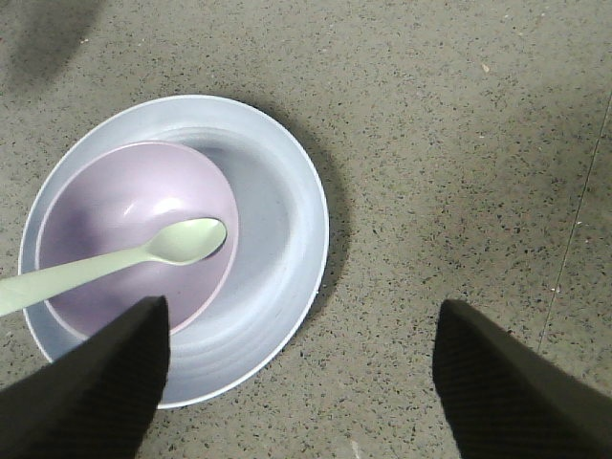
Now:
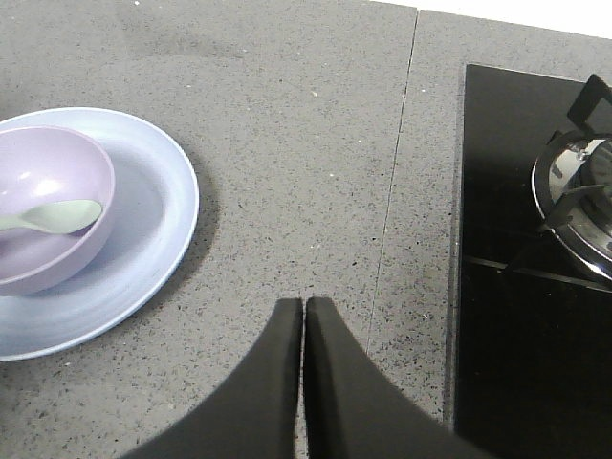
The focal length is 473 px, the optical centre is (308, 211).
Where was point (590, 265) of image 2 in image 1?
out of view
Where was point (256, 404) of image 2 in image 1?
on the gripper
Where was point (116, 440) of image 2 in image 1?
out of view
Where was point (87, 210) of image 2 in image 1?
[209, 235]
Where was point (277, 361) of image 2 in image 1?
on the gripper
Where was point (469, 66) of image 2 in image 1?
out of view
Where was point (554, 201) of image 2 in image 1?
out of view
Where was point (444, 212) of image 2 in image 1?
out of view
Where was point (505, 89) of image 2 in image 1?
out of view
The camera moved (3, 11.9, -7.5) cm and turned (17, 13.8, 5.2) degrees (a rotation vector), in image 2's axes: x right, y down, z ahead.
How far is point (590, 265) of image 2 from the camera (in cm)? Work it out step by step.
Same point in image 1: out of view, so can't triangulate
Depth by eye ≈ 36.6 cm
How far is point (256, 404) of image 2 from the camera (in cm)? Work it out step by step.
Same point in image 1: it moves with the camera, so can't triangulate
Depth by eye ≈ 7.1 cm
